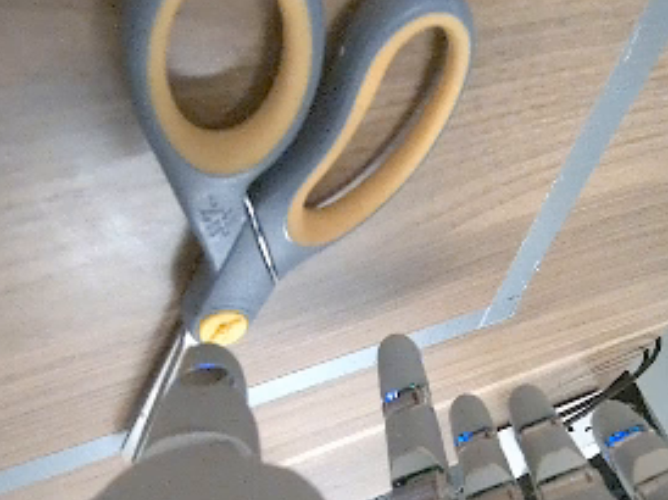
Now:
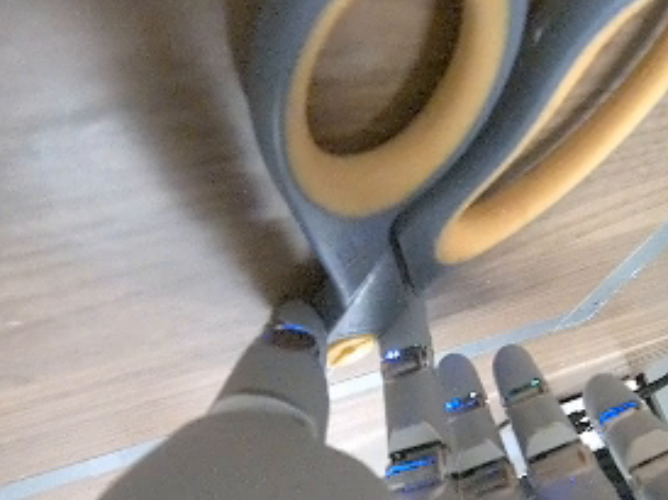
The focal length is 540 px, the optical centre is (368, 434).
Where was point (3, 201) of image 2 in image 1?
out of view
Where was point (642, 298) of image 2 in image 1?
[561, 294]
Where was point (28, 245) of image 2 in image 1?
out of view
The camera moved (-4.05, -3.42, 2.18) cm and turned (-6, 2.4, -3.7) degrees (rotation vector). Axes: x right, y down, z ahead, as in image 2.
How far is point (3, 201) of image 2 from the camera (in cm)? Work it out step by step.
In image 1: out of view, so can't triangulate
Estimated depth ~ 8.9 cm
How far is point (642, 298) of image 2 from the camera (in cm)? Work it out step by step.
In image 1: (561, 294)
Lens distortion: small, but non-square pixels can throw off triangulation
Estimated depth ~ 28.5 cm
